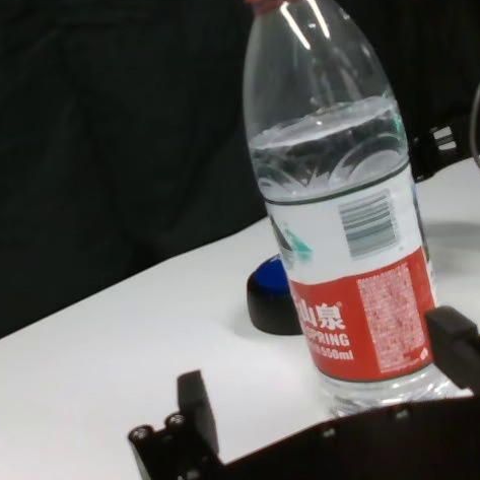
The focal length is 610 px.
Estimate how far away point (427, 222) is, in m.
0.52
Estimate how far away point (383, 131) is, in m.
0.24
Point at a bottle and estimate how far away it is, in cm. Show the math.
Location: (328, 145)
Opposite edges: (267, 209), (413, 182)
Size in pixels = √((413 − 267)² + (209 − 182)²) = 148 px
True size ≈ 6.1 cm
Distance from the camera = focal length × true size ÷ size in pixels = 610 × 6.1 ÷ 148 = 25.1 cm
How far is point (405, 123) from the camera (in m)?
0.77
